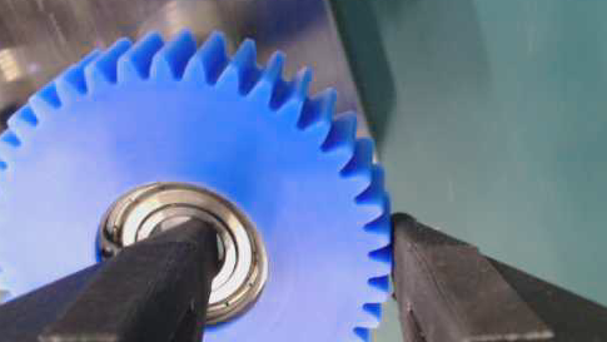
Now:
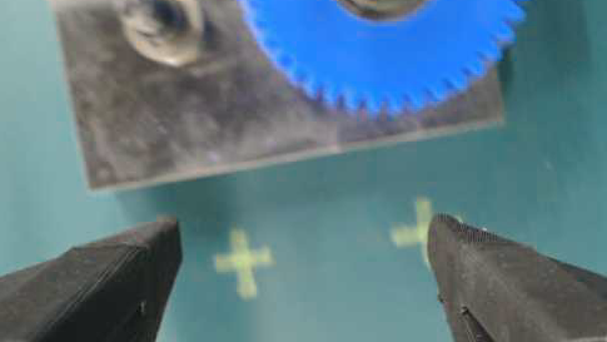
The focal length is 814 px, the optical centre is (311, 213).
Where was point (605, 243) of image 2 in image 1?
[518, 262]
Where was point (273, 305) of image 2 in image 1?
out of view
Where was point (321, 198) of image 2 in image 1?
hidden
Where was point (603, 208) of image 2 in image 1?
[513, 227]
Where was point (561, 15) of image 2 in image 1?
[441, 18]
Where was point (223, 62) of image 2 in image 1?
hidden
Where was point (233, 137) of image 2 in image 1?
hidden
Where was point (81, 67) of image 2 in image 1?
out of view
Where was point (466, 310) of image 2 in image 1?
on the gripper
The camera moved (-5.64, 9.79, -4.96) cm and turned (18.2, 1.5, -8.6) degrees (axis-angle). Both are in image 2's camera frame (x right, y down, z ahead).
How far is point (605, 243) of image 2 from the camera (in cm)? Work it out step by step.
In image 1: (518, 262)
Lens distortion: small
With the camera's turn undone = (518, 262) rotated by (-18.2, -1.5, 8.6) degrees = (480, 566)
Shift in y = 566 - 243 = 323 px
Pixels from centre = 566 - 213 = 353 px
Depth = (focal length * move down - pixels from centre * move ahead) / shift = (814 * 9.79 - 353 * (-4.96)) / 323 = (7969.06 - (-1750.88)) / 323 = 9719.94 / 323 = 30.1 cm
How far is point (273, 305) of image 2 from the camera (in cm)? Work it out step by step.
In image 1: out of view, so can't triangulate
Depth ~ 31.3 cm
